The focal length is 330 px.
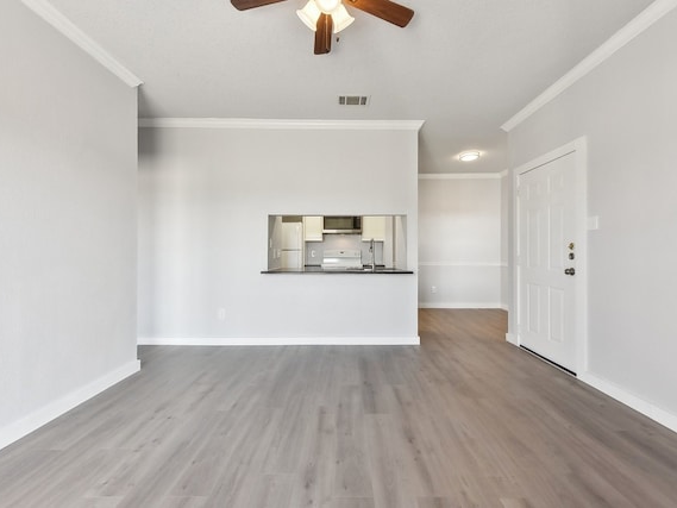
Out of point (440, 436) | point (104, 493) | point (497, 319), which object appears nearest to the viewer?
point (104, 493)

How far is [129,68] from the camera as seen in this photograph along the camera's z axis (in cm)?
271

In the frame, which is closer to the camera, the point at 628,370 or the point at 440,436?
the point at 440,436

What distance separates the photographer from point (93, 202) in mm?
2465

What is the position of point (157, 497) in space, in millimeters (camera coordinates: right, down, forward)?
(-805, 1081, 1411)

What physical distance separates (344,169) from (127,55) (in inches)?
92.1

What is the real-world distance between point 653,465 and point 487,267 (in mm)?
5131

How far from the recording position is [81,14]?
2111 millimetres

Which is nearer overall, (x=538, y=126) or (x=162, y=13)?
(x=162, y=13)

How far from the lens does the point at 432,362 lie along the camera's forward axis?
131 inches

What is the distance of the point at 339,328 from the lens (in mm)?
3941

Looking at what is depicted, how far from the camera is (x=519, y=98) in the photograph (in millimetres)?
3373

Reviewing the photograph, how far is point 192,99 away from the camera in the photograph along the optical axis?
3285 mm

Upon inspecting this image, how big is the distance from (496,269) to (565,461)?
5304mm

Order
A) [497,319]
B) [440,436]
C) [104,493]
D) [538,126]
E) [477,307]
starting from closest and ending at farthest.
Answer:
[104,493] → [440,436] → [538,126] → [497,319] → [477,307]

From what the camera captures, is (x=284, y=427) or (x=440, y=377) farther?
(x=440, y=377)

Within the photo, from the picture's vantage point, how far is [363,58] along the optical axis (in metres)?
2.64

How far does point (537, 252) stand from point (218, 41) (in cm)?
356

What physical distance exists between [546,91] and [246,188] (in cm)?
329

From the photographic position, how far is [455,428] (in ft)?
6.73

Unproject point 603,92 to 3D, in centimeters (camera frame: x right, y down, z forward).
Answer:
(208, -127, 265)

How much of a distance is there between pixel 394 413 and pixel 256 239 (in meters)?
2.50

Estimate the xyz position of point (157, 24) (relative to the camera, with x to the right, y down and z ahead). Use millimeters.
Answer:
(-1261, -1594, 2212)
